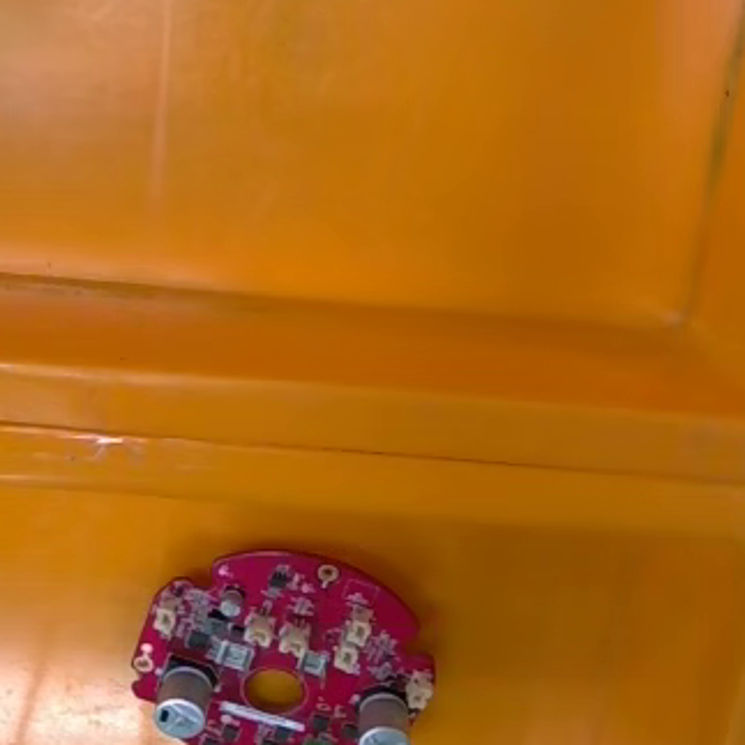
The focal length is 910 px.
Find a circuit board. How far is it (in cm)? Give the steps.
Location: (335, 656)
Edge pixels: (142, 635), (431, 693)
Size in the image = √((431 − 142)² + (693 − 635)²) = 295 px
Actual size ≈ 9.1 cm
Depth = focal length × actual size ÷ size in the image = 910 × 9.1 ÷ 295 = 28.1 cm
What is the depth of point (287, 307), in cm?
25.6
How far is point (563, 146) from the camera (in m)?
0.25
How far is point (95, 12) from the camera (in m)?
0.24
